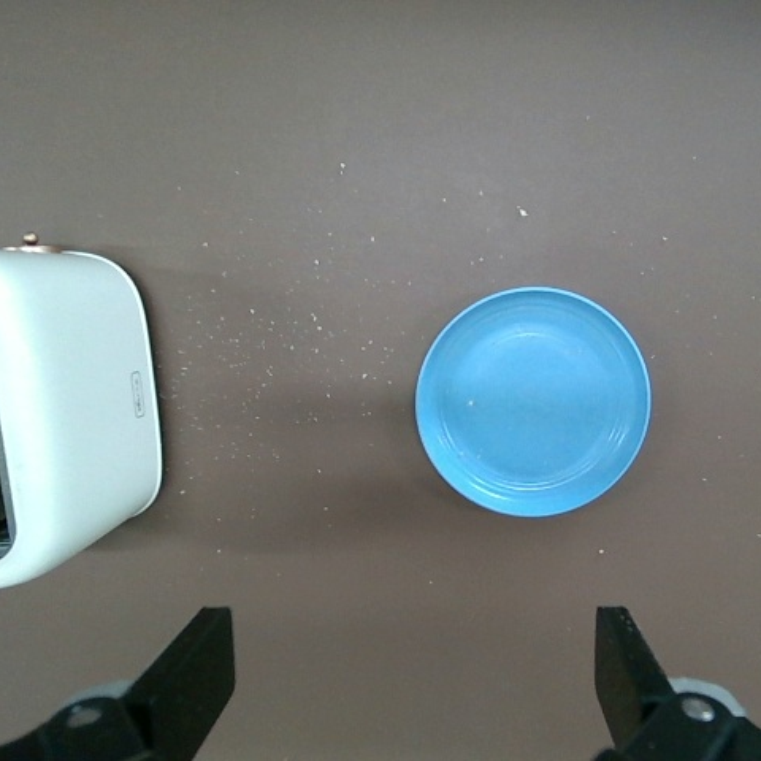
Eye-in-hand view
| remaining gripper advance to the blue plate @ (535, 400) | 37.4 centimeters |
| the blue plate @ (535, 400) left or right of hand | right |
